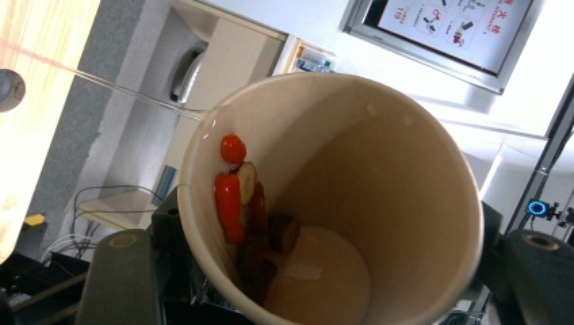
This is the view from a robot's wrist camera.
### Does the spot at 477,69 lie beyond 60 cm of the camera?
yep

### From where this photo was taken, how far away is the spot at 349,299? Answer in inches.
Depth: 4.7 in.

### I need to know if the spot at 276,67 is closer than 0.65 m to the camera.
nope

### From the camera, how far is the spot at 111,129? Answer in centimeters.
About 147.6 cm from the camera.

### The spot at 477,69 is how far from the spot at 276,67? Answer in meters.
Close to 0.942 m.

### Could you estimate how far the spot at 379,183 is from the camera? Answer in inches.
It's about 4.4 in away.

